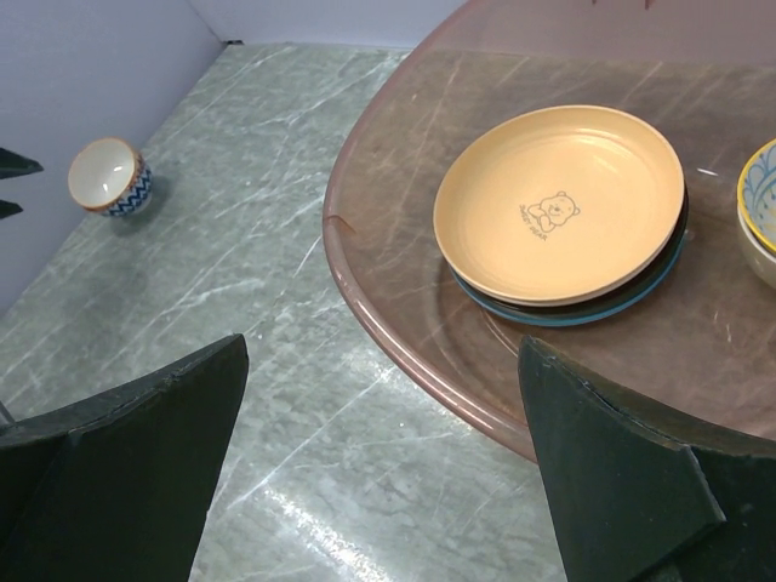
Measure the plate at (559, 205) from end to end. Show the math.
True size: about 19.5 cm
Endpoints: (448, 261), (672, 149)
Size in pixels = sqrt((672 - 448)^2 + (261 - 149)^2) = 250 px
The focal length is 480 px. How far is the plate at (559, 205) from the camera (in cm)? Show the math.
Depth = focal length * true size / size in pixels = 480 * 19.5 / 250 = 37.4 cm
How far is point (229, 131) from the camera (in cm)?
76.1
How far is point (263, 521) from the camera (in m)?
0.421
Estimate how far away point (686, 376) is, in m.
0.347
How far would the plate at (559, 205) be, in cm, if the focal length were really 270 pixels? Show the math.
Depth = focal length * true size / size in pixels = 270 * 19.5 / 250 = 21.1 cm
